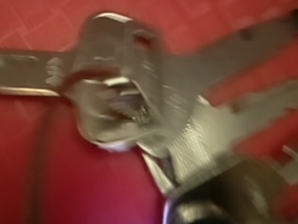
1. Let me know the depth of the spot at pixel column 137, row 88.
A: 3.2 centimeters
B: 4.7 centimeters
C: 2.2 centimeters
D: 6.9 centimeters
D: 6.9 centimeters
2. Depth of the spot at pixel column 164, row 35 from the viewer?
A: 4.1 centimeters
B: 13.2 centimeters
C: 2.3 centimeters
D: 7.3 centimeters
D: 7.3 centimeters
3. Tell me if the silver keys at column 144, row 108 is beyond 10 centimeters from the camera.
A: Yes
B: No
B: No
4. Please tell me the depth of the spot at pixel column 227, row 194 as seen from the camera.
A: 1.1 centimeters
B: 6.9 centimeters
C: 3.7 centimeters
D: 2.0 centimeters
B: 6.9 centimeters
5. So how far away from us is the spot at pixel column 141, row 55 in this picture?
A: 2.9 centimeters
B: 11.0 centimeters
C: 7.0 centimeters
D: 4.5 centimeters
C: 7.0 centimeters
